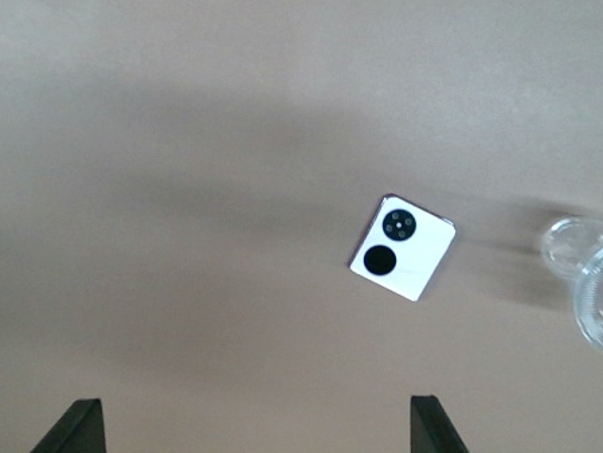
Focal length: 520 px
gripper to the phone: go left or go right? Tell me briefly.
Answer:
Right, judging by the image.
Estimate the camera's range to the phone. Roughly is fine. Tell me briefly.
Answer:
Its depth is about 20 inches.
